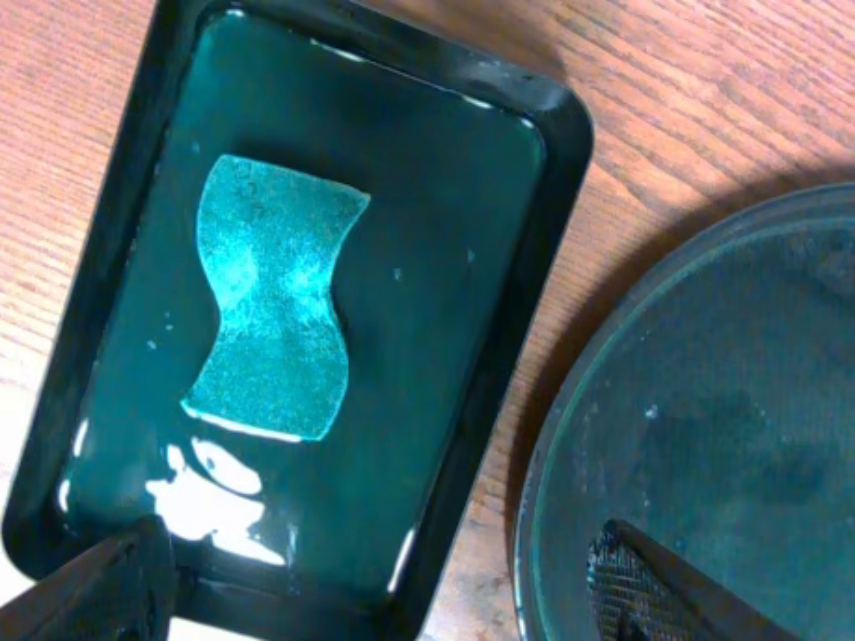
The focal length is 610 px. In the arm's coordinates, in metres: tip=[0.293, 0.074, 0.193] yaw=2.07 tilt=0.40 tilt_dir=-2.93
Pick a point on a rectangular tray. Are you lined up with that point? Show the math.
Rectangular tray: pixel (483, 146)
Where the gripper would land: (330, 381)
Offset right in the picture ≈ 0.073 m
Offset up in the picture ≈ 0.111 m
Picture right, in the arm's axes = (cos(yaw), sin(yaw)) = (cos(2.07), sin(2.07)) = (-0.479, 0.878)
Picture up, in the arm's axes = (-sin(yaw), cos(yaw)) = (-0.878, -0.479)
Move = offset right · picture right + offset up · picture up = 0.073 · (-0.479, 0.878) + 0.111 · (-0.878, -0.479) = (-0.132, 0.011) m
Goal = tip + move = (0.293, 0.074) + (-0.132, 0.011) = (0.161, 0.085) m
Distance to move = √((-0.132)² + 0.011²) = 0.132 m
Lined up (within 0.02 m)? 0.132 ≥ 0.02, so no
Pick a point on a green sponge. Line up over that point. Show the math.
Green sponge: pixel (276, 215)
Where the gripper would land: (330, 381)
Offset right in the picture ≈ -0.024 m
Offset up in the picture ≈ 0.072 m
Picture right, in the arm's axes = (cos(yaw), sin(yaw)) = (cos(2.07), sin(2.07)) = (-0.479, 0.878)
Picture up, in the arm's axes = (-sin(yaw), cos(yaw)) = (-0.878, -0.479)
Move = offset right · picture right + offset up · picture up = -0.024 · (-0.479, 0.878) + 0.072 · (-0.878, -0.479) = (-0.052, -0.056) m
Goal = tip + move = (0.293, 0.074) + (-0.052, -0.056) = (0.241, 0.018) m
Distance to move = √((-0.052)² + (-0.056)²) = 0.076 m
Lined up to begin with (within 0.02 m)? 0.076 ≥ 0.02, so no
